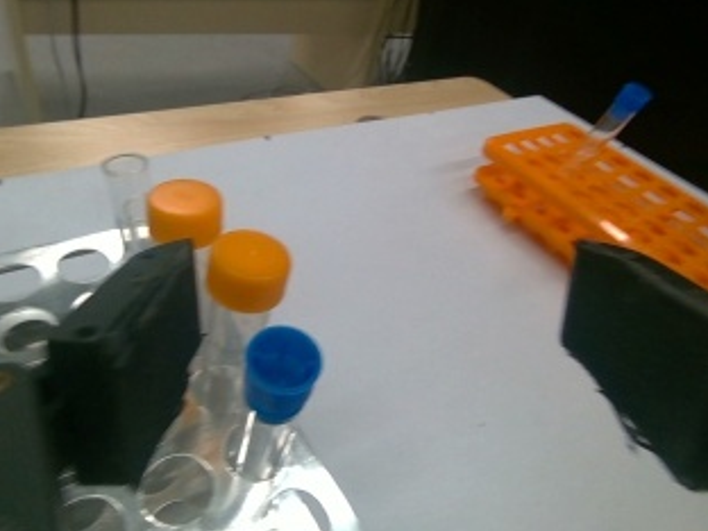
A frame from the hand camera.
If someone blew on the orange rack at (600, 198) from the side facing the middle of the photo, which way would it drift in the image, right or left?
Right.
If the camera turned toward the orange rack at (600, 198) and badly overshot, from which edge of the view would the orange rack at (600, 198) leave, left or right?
Left.
